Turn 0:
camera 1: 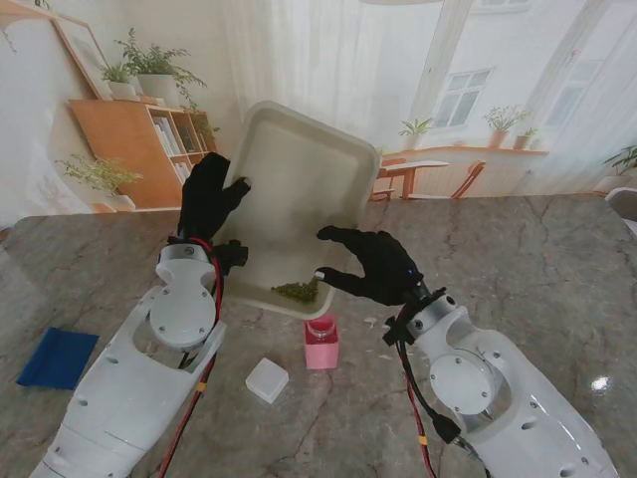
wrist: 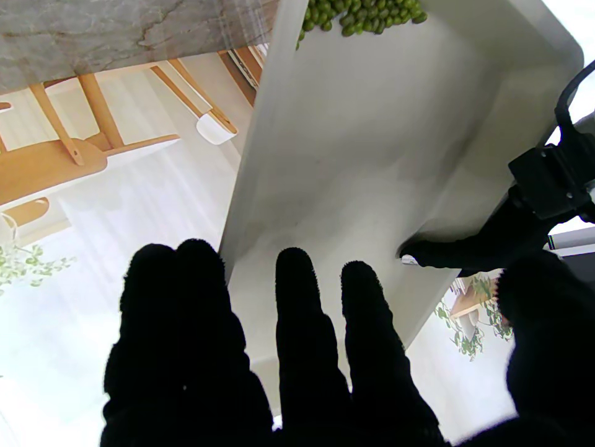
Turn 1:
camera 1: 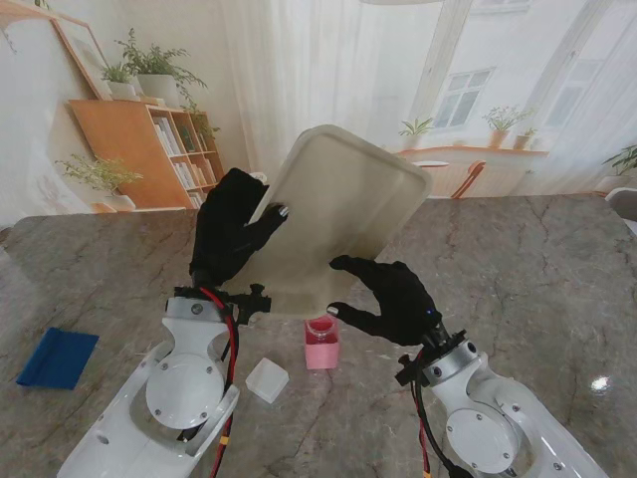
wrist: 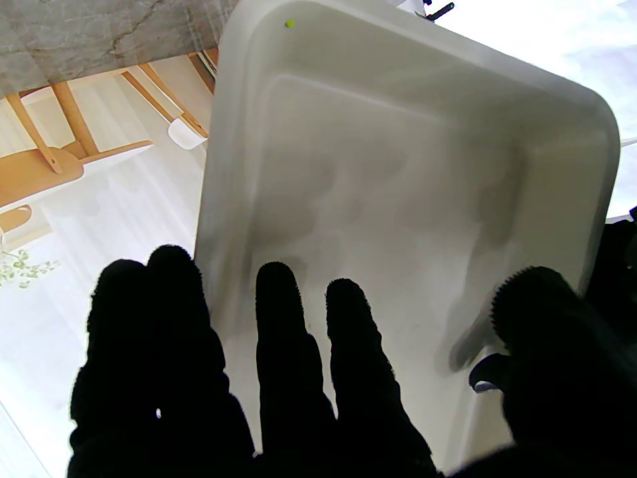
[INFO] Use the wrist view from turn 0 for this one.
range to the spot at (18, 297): 0.359m
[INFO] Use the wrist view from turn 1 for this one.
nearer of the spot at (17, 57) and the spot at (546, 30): The spot at (17, 57)
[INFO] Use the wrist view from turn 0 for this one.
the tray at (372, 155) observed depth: 0.224m
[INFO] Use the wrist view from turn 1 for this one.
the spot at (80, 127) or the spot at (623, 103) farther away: The spot at (623, 103)
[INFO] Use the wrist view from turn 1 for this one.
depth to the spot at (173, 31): 0.466m
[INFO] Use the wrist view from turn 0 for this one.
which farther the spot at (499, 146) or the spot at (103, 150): The spot at (103, 150)
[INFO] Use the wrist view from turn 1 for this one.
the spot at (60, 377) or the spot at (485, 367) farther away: The spot at (60, 377)
